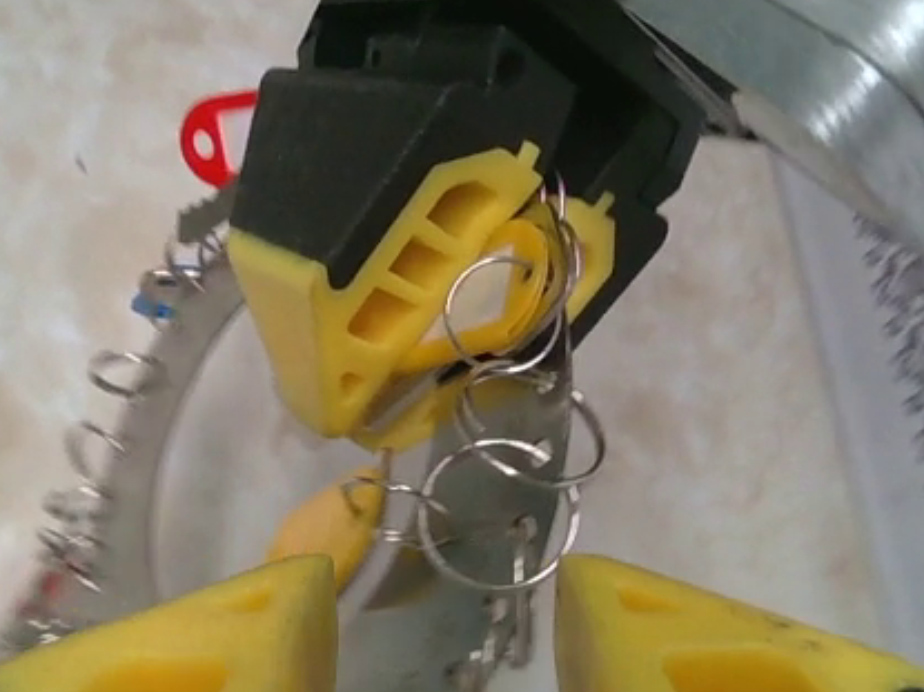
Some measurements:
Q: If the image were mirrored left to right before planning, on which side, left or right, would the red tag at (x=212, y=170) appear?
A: Right.
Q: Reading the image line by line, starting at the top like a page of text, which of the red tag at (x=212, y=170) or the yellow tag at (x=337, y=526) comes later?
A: The yellow tag.
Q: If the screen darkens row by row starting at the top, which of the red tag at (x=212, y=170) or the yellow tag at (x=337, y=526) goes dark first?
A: The red tag.
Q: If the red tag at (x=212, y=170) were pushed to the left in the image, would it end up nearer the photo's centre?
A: No.
